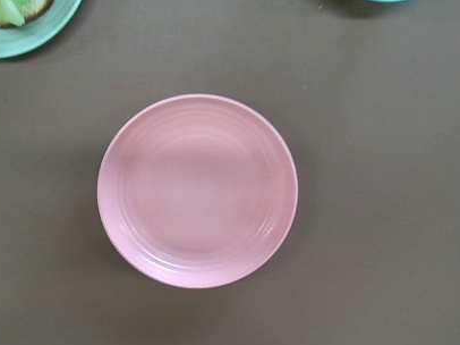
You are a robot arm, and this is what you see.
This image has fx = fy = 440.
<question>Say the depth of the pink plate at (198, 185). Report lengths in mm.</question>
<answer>About 453 mm.</answer>
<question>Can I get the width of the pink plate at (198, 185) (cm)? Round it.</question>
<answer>It's about 20 cm across.</answer>
